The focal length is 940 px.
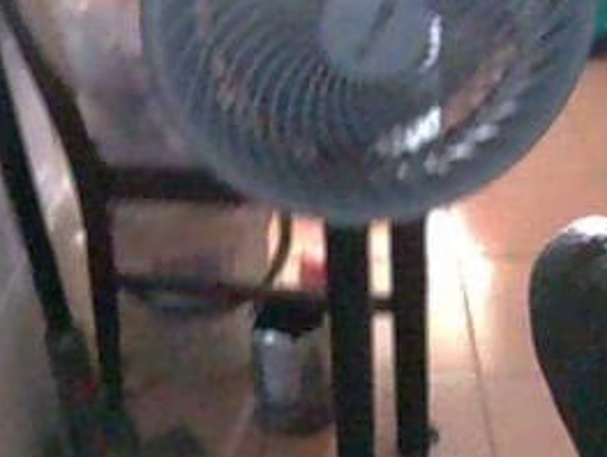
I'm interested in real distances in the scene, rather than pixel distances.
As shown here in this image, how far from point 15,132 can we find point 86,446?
1.121 ft

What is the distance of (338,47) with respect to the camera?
0.50 m

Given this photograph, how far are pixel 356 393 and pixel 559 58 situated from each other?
0.38 meters

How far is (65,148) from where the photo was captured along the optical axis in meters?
0.92

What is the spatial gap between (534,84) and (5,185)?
56.7 cm

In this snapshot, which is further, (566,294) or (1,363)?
(1,363)

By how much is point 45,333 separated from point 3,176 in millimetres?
180

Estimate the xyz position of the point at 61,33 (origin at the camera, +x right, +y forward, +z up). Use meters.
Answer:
(-0.218, 0.826, 0.176)

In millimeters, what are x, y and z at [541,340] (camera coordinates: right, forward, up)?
(26, 107, -12)

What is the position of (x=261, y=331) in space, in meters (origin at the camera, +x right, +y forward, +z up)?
(-0.048, 1.055, -0.115)

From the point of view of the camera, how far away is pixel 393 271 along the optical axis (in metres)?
0.94

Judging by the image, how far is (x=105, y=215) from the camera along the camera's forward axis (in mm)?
957

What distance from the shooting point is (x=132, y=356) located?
1107 millimetres

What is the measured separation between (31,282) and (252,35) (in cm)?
57.0

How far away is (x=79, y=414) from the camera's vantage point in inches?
38.73

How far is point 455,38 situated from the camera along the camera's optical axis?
1.679ft

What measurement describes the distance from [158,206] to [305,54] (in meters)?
0.50

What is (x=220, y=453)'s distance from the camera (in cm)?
105.8

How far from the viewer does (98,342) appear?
3.438 ft
